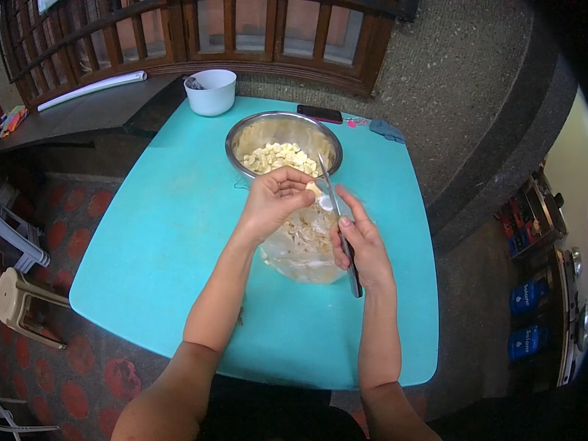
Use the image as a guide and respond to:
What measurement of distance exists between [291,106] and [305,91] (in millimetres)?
93

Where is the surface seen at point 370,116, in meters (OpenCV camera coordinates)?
(0.327, -0.423, 0.825)

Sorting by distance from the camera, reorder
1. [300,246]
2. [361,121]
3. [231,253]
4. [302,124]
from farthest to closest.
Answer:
[361,121] > [302,124] > [300,246] > [231,253]

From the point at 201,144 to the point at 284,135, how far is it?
0.284 metres

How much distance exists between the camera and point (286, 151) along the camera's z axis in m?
0.618

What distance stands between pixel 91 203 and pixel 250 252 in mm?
1687

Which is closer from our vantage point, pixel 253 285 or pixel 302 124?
pixel 253 285

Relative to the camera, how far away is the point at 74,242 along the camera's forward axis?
3.368 feet

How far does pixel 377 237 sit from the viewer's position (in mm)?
285

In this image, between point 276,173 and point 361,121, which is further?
point 361,121

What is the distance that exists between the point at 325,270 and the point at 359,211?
13.9 centimetres

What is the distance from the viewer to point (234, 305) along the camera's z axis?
0.991 feet

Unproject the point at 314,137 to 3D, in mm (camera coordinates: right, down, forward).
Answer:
(52, -199, 519)

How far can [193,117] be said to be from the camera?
2.237ft

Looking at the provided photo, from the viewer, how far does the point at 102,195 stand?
4.104ft

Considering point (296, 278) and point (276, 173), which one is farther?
point (296, 278)

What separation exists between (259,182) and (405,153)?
2.190 feet

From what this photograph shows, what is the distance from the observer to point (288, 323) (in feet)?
1.313

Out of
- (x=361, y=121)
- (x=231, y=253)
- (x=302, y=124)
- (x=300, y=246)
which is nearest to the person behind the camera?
(x=231, y=253)

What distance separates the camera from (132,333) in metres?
0.321

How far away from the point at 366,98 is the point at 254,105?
428mm

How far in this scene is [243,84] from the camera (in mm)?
757

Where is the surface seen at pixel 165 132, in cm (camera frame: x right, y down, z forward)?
(-41.6, -30.1, 62.3)
